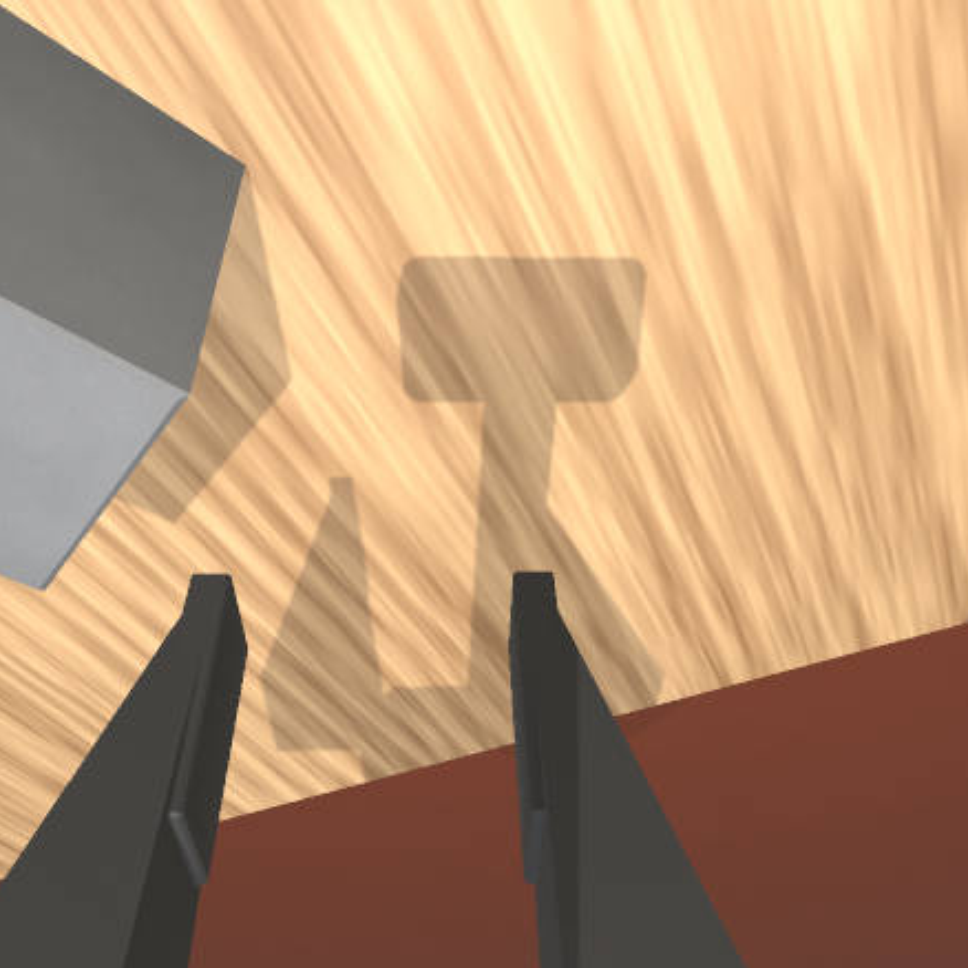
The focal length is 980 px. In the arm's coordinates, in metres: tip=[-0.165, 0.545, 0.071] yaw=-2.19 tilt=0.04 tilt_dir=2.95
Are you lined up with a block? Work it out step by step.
Block: pixel (3, 310)
Where the gripper would land: (387, 221)
Gap right in the image ≈ -0.052 m
Gap up in the image ≈ 0.032 m, ignoring height (the point only appears below the landing spot because of the viewpoint)
Image right, in the arm's axes = (cos(yaw), sin(yaw)) = (cos(-2.19), sin(-2.19)) = (-0.580, -0.814)
Image up, in the arm's axes = (-sin(yaw), cos(yaw)) = (0.814, -0.580)
Move = gap right × image right + gap up × image up = -0.052 × (-0.580, -0.814) + 0.032 × (0.814, -0.580) = (0.056, 0.024) m
Target = tip + move = (-0.165, 0.545) + (0.056, 0.024) = (-0.109, 0.569) m
Length of the move = √(0.056² + 0.024²) = 0.061 m
Lined up (within 0.02 m)? 0.061 ≥ 0.02, so no
